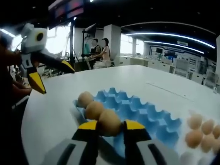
Roughly how far is the spot at pixel <173, 37> from the spot at pixel <146, 26> in the actual scene? The distance is about 2.47 m.
Estimate how far from the lens the spot at pixel <161, 61> is. It's 2.17 m away.
How far back from the lens is the spot at pixel <146, 26>? Looks like 3.21 m.
Checking: how far is the spot at pixel <177, 83> from my camera right now? Looks like 0.43 m.
